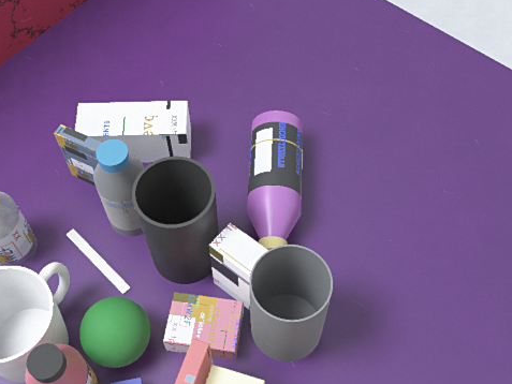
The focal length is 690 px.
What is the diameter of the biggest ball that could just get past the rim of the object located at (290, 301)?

6.9 cm.

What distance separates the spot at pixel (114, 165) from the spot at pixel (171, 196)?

7.7 cm.

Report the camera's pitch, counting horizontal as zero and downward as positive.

60 degrees.

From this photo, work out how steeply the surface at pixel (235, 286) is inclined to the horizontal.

90 degrees.

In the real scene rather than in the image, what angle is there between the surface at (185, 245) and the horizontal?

89 degrees.

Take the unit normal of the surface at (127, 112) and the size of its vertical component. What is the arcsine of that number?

90 degrees.

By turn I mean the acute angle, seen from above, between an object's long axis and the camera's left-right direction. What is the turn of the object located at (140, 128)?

2 degrees.

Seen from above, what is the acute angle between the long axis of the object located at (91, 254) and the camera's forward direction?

45 degrees.

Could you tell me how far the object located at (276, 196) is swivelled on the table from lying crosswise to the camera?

87 degrees.

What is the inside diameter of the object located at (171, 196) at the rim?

6.9 cm.

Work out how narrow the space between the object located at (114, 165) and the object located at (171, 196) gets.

1.4 cm.

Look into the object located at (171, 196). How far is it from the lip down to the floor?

12.5 cm.

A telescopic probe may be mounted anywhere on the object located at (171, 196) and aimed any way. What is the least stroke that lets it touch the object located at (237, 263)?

0.8 cm.

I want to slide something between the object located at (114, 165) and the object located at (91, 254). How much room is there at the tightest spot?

3.1 cm.

